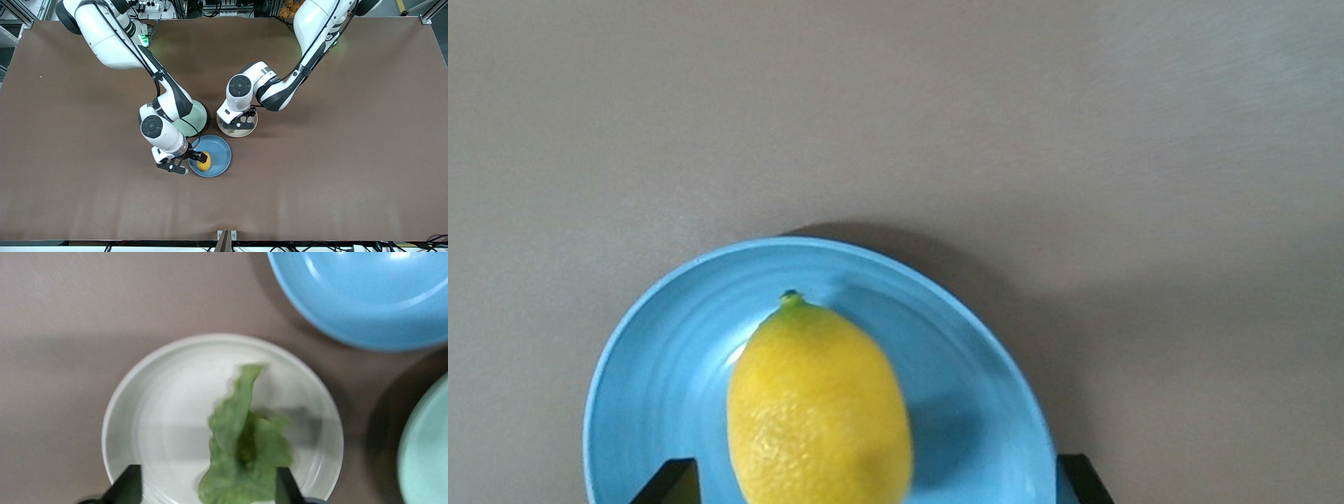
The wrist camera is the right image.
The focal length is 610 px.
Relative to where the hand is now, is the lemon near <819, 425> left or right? Left.
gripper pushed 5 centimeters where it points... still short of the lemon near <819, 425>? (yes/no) No.
